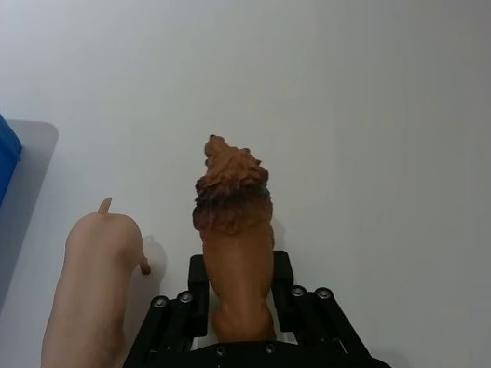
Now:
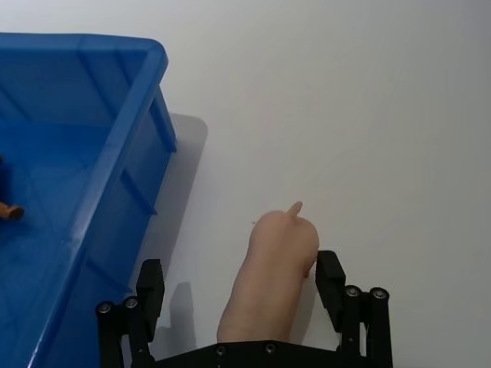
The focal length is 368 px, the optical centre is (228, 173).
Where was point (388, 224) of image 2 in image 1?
hidden
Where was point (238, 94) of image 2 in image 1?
[90, 95]
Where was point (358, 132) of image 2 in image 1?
[208, 122]
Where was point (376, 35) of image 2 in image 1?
[227, 29]
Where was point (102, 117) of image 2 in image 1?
out of view
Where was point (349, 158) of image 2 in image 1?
[199, 148]
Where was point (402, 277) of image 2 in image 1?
hidden
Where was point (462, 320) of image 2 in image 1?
hidden
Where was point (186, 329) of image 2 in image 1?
[30, 346]
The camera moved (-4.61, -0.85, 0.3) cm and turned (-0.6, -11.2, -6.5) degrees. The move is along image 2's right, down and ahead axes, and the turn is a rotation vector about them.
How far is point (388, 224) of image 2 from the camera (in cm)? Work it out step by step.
Match in image 1: hidden, so can't triangulate
Estimated depth: about 20.2 cm
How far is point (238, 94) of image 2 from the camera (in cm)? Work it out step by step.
Match in image 1: (90, 95)
Lens distortion: small
Without the rotation = (90, 95) rotated by (0.6, 11.2, 6.5) degrees = (176, 84)
Parallax in x = 176 - 238 = -62 px
Pixels from centre = 176 - 228 = -52 px
Depth = (focal length * move right - pixels from centre * move ahead) / parallax = (368 * (-4.61) - (-52) * 0.3) / (-62) = (-1696.48 - (-15.6)) / (-62) = -1680.88 / (-62) = 27.1 cm
